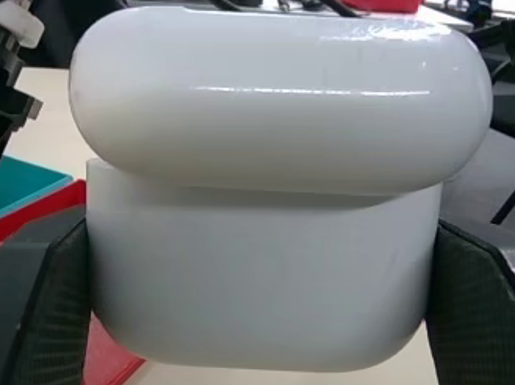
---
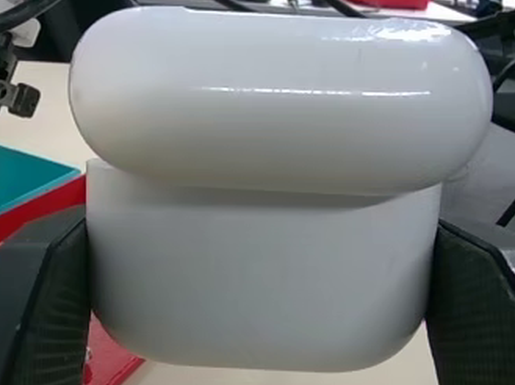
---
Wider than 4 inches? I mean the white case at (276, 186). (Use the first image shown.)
Nope.
